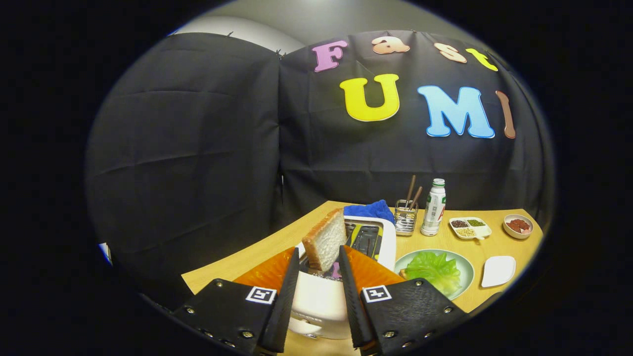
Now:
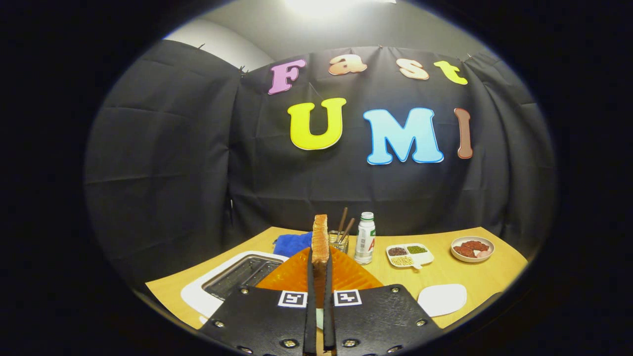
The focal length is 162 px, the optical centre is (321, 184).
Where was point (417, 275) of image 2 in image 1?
[479, 247]
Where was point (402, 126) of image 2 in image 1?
[455, 102]
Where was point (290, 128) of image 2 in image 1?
[344, 102]
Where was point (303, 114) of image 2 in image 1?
[357, 89]
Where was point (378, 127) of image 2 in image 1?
[433, 102]
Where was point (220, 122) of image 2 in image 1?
[267, 100]
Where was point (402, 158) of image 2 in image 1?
[459, 131]
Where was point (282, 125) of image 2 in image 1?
[336, 99]
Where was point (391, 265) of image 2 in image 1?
[457, 236]
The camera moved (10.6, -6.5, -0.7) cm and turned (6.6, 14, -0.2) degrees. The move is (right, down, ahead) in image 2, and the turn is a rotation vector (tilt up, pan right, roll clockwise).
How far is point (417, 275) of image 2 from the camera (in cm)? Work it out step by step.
Same point in image 1: (479, 247)
Lens distortion: too large to triangulate
Estimated depth ~ 34.9 cm
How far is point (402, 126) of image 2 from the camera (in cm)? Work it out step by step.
Same point in image 1: (455, 102)
Lens distortion: too large to triangulate
Estimated depth ~ 63.7 cm
